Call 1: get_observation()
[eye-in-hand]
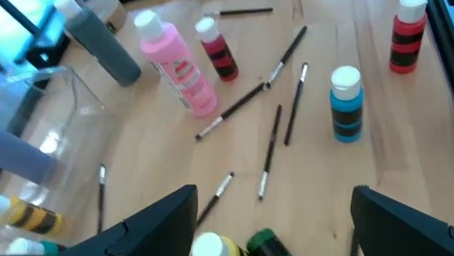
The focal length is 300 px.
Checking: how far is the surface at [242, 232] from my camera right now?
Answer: 13.4 in.
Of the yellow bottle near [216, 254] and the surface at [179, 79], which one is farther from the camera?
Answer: The surface at [179, 79].
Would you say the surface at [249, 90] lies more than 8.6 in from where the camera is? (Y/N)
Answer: Y.
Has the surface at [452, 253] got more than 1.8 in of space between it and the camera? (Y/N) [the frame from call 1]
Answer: Y.
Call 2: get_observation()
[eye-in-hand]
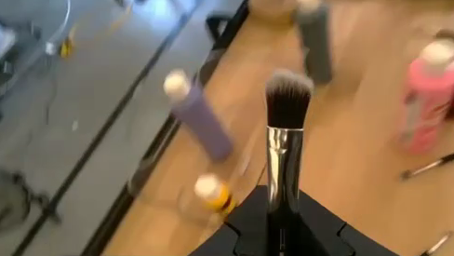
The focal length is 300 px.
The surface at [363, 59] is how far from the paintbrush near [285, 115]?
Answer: 20.4 in.
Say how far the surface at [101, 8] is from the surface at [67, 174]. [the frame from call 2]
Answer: 72.3 in.
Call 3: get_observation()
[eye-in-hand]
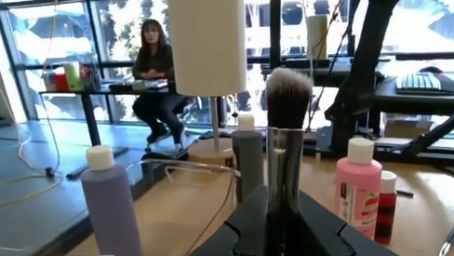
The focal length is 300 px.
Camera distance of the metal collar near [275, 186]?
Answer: 3.1 in.
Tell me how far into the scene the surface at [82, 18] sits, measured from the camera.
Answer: 152.3 in.
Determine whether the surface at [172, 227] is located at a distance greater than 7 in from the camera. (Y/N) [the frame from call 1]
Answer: N.
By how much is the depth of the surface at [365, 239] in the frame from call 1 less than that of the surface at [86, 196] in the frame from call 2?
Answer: 63.8 in.
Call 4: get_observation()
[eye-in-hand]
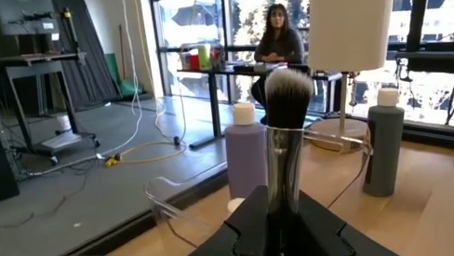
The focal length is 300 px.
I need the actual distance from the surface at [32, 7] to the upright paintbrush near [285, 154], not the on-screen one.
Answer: 128.3 in.
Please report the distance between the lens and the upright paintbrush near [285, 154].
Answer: 3.0 in.
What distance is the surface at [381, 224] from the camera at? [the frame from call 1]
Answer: 3.2 in.
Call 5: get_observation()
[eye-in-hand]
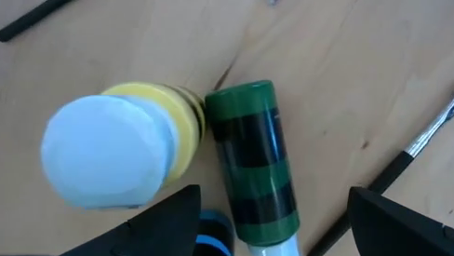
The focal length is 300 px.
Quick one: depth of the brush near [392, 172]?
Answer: 6.3 in.
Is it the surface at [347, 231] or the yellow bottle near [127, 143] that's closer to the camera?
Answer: The yellow bottle near [127, 143].
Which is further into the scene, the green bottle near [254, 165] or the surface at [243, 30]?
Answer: The surface at [243, 30].
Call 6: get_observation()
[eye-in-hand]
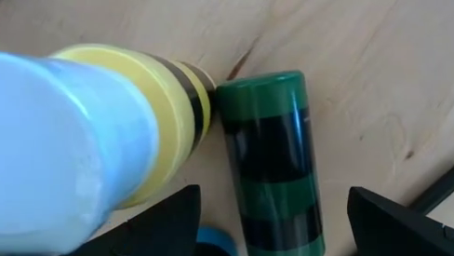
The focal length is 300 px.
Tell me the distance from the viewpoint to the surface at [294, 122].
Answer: 4.1 in.
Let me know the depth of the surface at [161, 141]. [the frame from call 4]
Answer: 133.5 in.
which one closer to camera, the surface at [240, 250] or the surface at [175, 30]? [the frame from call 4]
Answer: The surface at [240, 250].
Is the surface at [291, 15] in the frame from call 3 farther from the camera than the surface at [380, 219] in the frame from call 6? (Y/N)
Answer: Y.
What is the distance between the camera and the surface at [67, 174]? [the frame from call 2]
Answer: 73.4 in.
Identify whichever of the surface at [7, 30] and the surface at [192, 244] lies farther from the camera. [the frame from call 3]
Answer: The surface at [7, 30].
